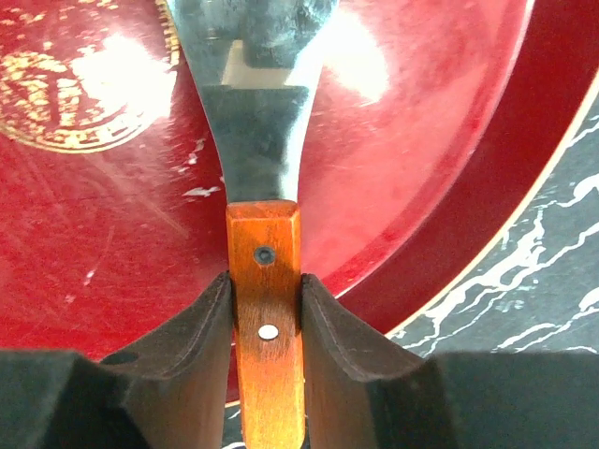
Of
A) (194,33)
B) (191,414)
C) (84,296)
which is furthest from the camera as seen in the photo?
(84,296)

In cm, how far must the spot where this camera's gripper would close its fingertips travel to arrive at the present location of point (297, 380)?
4.0

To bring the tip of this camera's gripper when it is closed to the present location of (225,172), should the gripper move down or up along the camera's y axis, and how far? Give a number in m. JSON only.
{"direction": "up", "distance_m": 0.035}

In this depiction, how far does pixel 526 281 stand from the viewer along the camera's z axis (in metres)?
0.196

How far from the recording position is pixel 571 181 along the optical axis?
0.550 ft

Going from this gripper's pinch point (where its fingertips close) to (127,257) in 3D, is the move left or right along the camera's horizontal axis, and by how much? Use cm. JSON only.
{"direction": "left", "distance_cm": 4.9}

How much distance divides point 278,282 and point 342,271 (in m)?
0.047

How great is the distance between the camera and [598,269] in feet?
0.651

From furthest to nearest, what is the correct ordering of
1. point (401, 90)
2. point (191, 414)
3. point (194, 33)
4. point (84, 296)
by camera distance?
point (84, 296)
point (401, 90)
point (194, 33)
point (191, 414)

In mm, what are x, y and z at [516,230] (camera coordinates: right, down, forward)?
(92, 3, 178)

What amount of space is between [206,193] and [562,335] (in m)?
0.203

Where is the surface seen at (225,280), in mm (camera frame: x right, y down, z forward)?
(-24, 18, 131)

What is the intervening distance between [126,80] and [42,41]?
0.079 feet

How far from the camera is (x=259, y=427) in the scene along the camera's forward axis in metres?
0.147

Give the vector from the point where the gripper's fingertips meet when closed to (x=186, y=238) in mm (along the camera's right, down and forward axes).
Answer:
(-25, -14, 4)

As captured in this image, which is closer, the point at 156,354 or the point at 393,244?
the point at 156,354

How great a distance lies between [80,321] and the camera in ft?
0.545

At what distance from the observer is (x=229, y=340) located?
117mm

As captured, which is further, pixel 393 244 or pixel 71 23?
pixel 393 244

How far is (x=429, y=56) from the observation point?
129 mm

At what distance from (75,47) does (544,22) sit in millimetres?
139

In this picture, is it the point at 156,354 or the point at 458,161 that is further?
the point at 458,161

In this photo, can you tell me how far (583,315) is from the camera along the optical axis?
0.708 feet

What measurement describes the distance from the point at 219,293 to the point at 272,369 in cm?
4.0

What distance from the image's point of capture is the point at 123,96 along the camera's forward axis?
4.74 inches

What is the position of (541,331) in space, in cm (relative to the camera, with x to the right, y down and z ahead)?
(12.6, 5.6, 21.8)

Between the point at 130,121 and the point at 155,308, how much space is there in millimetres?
82
